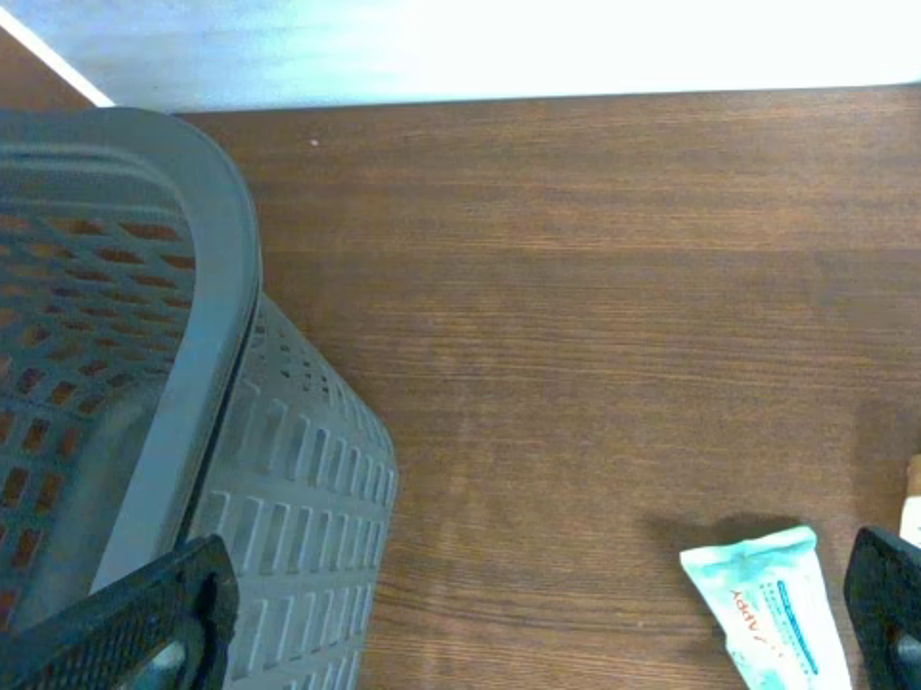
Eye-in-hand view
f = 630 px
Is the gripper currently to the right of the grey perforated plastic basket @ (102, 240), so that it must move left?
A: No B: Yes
B
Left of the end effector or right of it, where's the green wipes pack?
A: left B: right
B
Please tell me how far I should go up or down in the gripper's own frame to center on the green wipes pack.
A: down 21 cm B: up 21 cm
A
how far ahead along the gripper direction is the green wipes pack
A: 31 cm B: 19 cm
B
